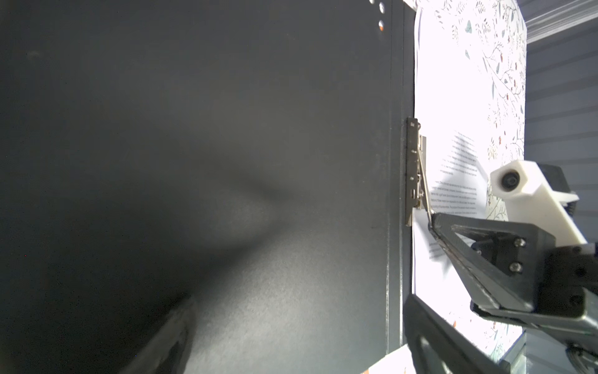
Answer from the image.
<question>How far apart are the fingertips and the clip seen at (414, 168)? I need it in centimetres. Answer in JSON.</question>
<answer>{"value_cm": 17.0}</answer>
